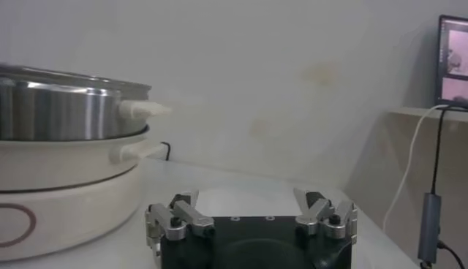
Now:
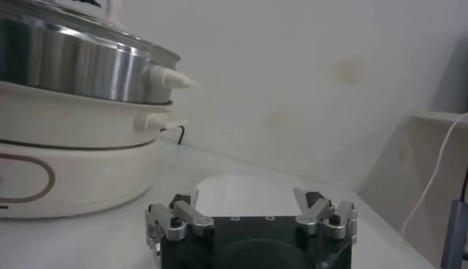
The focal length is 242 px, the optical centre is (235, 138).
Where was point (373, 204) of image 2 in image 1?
[359, 199]
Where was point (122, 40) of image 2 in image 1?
[90, 85]
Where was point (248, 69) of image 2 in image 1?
[226, 81]
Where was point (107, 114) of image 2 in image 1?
[83, 153]
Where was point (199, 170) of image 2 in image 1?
[185, 186]
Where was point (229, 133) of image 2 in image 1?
[214, 145]
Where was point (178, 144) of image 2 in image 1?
[166, 160]
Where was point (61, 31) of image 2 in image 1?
[30, 86]
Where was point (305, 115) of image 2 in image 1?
[285, 120]
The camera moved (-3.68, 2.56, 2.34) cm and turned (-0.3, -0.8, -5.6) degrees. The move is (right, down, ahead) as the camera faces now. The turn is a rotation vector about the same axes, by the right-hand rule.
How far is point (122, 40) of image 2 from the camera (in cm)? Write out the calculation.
Same point in image 1: (90, 85)
Lens distortion: small
Corrected for the turn = (90, 85) rotated by (0.3, 0.8, 5.6) degrees = (100, 70)
Parallax in y = 70 − 40 = 30 px
Pixels from centre = 70 − 138 = -68 px
Depth = (focal length × move down − pixels from centre × move ahead) ÷ parallax = (242 × 2.56 − (-68) × 2.34) ÷ 30 = (619.52 − (-159.12)) ÷ 30 = 778.64 ÷ 30 = 26.0 cm
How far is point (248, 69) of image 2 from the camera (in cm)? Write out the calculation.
Same point in image 1: (226, 81)
Lens distortion: small
Corrected for the turn = (226, 81) rotated by (0.3, 0.8, 5.6) degrees = (235, 79)
Parallax in x = 235 − 248 = -13 px
Pixels from centre = 235 − 235 = 0 px
Depth = (focal length × move right − pixels from centre × move ahead) ÷ parallax = (242 × (-3.68) − 0 × 2.34) ÷ (-13) = (-890.56 − 0) ÷ (-13) = -890.56 ÷ (-13) = 68.5 cm
